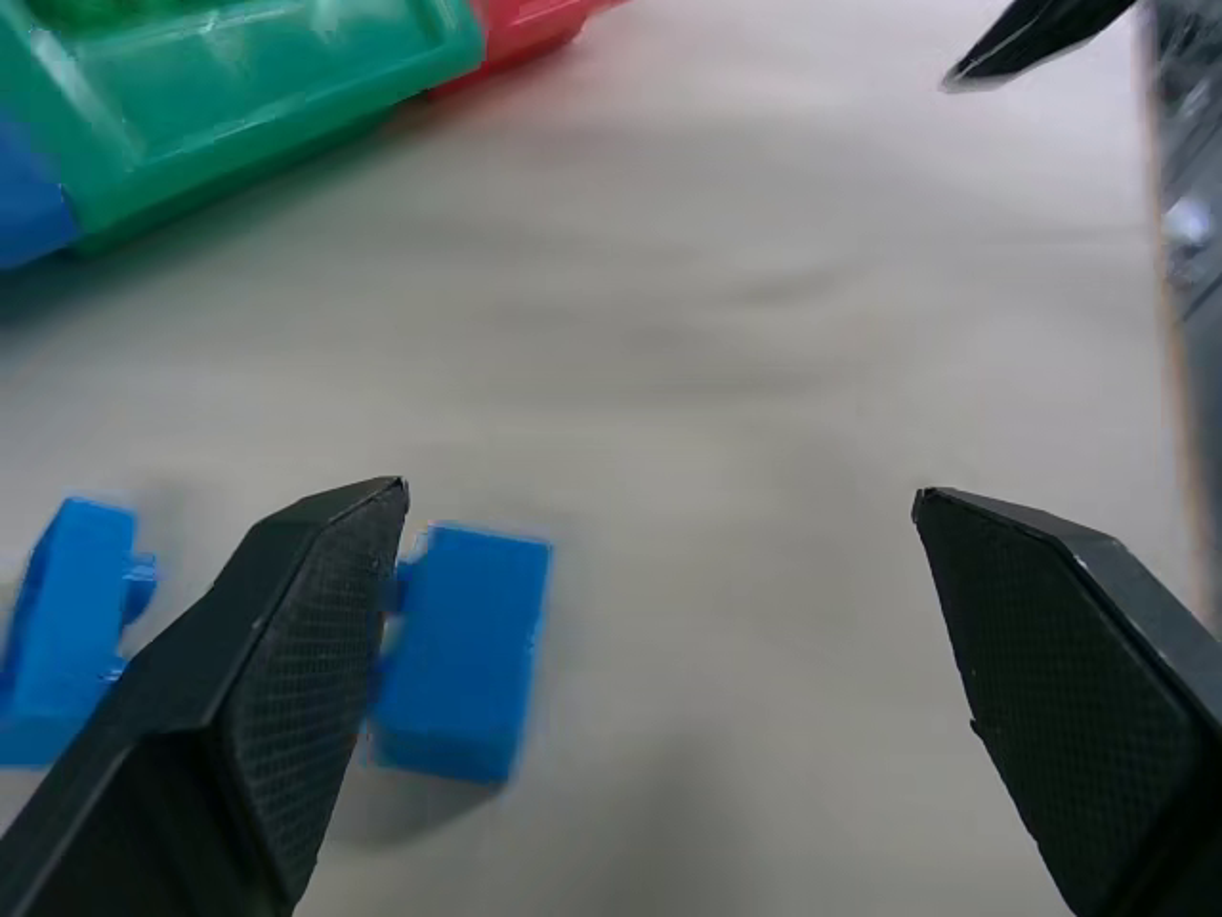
Teleop here, how wide is the small blue block at (461, 667) so I can set the jaws (centimeters)? Format: JSON
Answer: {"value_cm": 1.9}
Measure the small blue block at (461, 667) for me, longest side. I need it in centimeters. Format: JSON
Answer: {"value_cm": 3.5}
